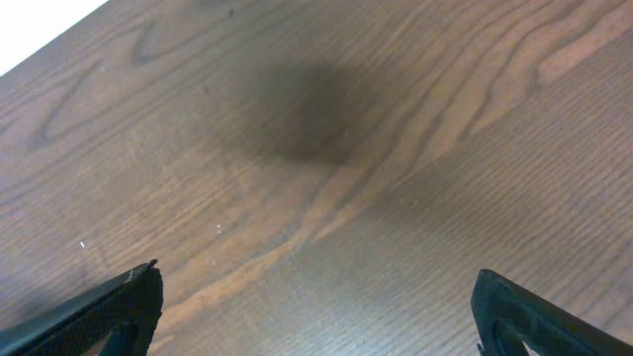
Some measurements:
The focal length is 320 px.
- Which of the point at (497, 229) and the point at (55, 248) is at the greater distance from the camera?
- The point at (55, 248).
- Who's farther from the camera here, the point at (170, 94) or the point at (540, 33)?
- The point at (170, 94).
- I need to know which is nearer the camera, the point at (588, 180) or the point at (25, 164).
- The point at (588, 180).
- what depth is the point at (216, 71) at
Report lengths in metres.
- 0.310 meters.
